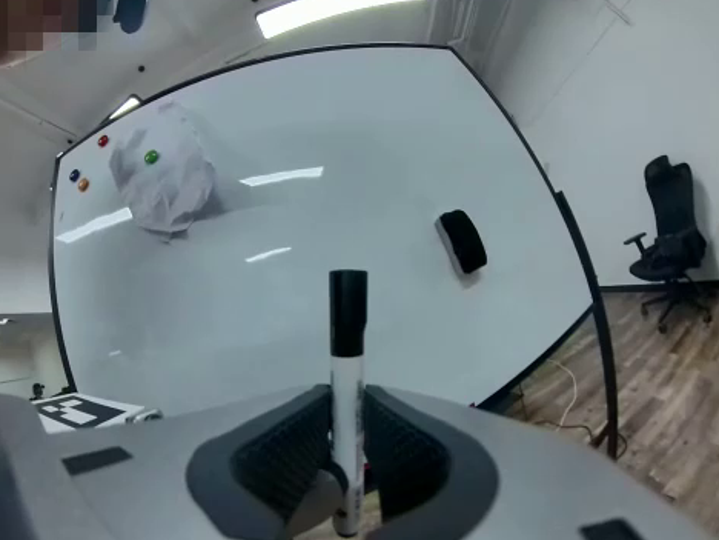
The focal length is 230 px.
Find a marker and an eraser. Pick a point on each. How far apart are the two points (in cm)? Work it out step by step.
Marker: pixel (346, 373), depth ≈ 10.6 cm
Eraser: pixel (464, 240), depth ≈ 37.7 cm
Offset in the image plane ≈ 23.1 cm
Depth offset = 37.7 − 10.6 = 27.1 cm
Distance = √(offset in the image plane² + depth offset²) = √(23.1² + 27.1²) = 35.6 cm
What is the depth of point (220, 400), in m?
0.312
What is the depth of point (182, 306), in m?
0.329
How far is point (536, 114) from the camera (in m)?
1.768
